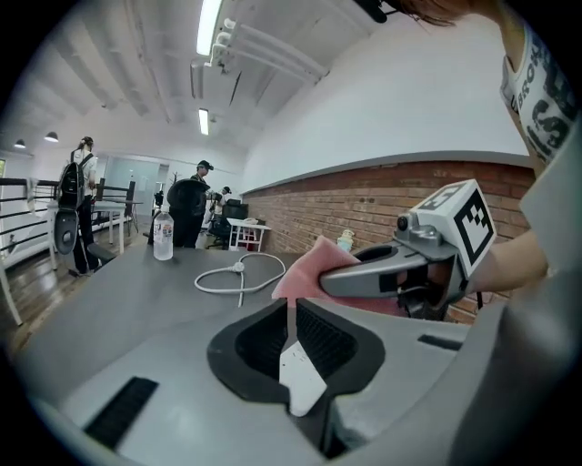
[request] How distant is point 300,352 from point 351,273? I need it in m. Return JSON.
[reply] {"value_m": 0.176}
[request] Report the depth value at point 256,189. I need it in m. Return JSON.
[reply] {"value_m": 3.033}
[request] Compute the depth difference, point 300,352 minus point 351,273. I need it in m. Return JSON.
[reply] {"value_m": 0.062}
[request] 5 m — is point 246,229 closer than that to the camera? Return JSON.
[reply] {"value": true}
